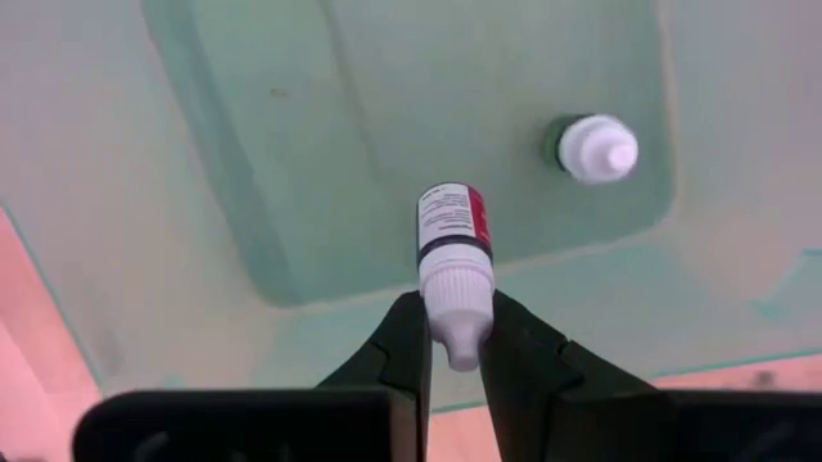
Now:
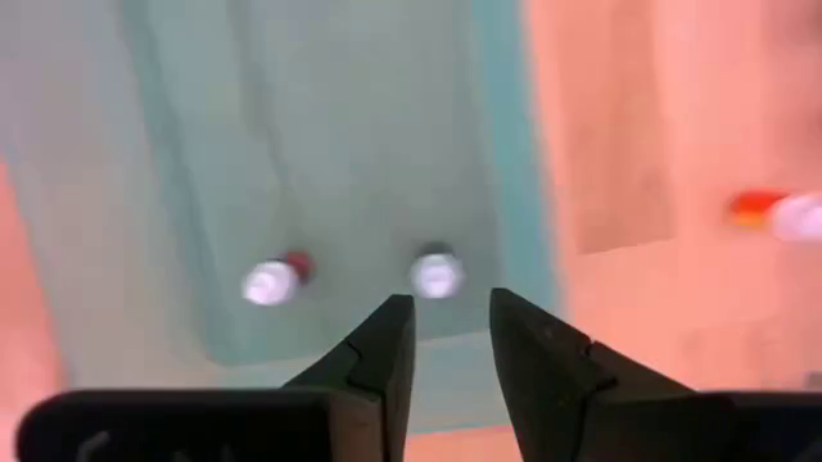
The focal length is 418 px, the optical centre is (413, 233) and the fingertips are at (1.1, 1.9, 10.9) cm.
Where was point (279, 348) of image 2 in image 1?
[351, 280]
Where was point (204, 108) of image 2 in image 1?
out of view
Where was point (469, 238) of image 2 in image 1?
[623, 104]
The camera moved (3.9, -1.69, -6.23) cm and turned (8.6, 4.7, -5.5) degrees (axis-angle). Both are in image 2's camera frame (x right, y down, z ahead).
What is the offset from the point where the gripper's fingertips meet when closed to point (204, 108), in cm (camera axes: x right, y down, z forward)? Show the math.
Match in image 1: out of view, so can't triangulate
Estimated depth ≈ 20.2 cm
Right of the camera = (x - centre x) × depth / focal length = (204 - 413) × 20.2 / 418 = -10.1 cm
Down from the camera = (y - centre y) × depth / focal length = (108 - 233) × 20.2 / 418 = -6.0 cm
Offset = (right, down, depth) - fingertips = (-10.1, -6.0, 20.2) - (1.1, 1.9, 10.9) = (-11.2, -7.9, 9.3) cm
Between the fingers? no
